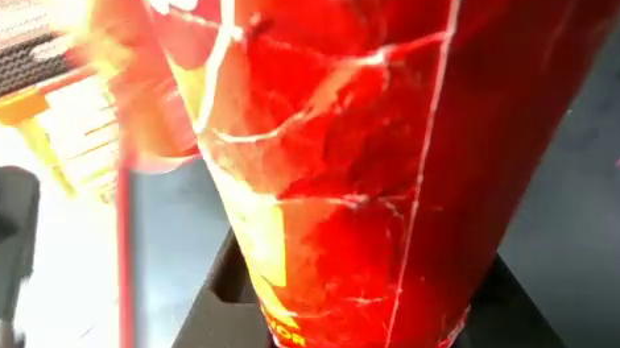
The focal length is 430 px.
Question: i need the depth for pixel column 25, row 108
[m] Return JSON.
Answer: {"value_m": 0.656}

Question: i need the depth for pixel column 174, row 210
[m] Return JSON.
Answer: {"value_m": 0.298}

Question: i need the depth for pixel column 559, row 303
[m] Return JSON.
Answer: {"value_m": 0.229}

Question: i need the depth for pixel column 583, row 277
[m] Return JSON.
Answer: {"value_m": 0.237}

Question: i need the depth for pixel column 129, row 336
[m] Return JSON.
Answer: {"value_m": 0.238}

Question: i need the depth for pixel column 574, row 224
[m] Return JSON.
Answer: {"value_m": 0.259}

